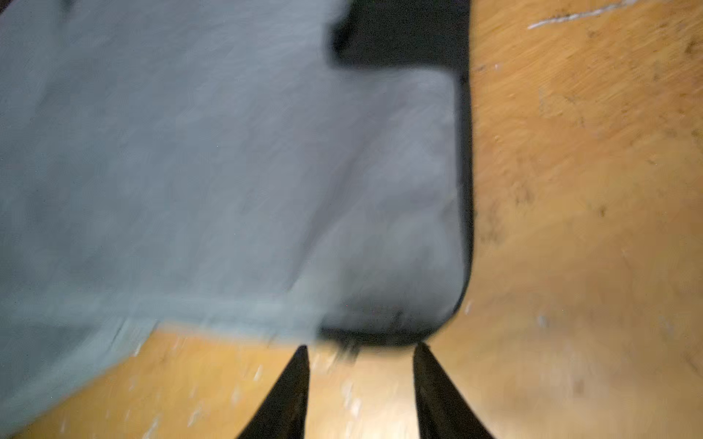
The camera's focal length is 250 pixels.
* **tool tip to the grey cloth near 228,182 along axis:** 8.3 cm
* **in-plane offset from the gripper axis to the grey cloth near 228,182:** left by 7.7 cm; up by 3.9 cm
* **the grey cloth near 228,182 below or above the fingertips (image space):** above
